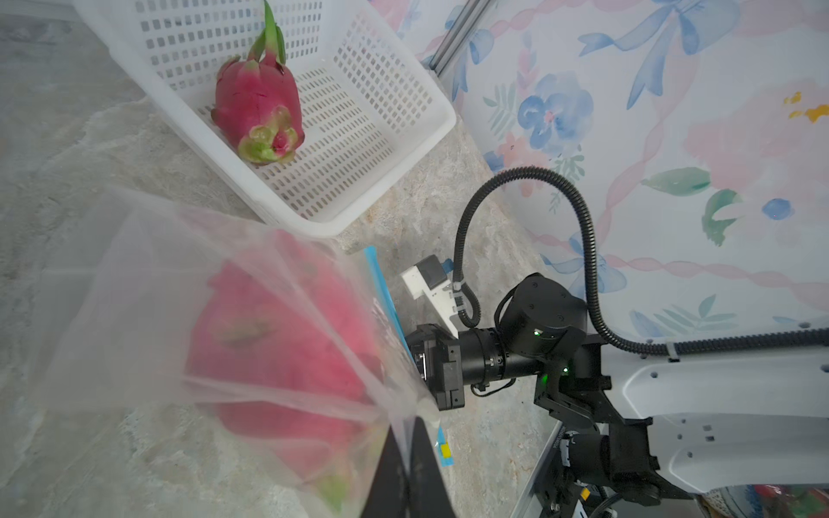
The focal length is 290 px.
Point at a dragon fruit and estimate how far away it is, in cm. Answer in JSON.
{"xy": [257, 115], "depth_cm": 28.5}
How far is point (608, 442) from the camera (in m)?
0.404
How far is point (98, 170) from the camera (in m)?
0.265
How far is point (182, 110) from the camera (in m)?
0.224
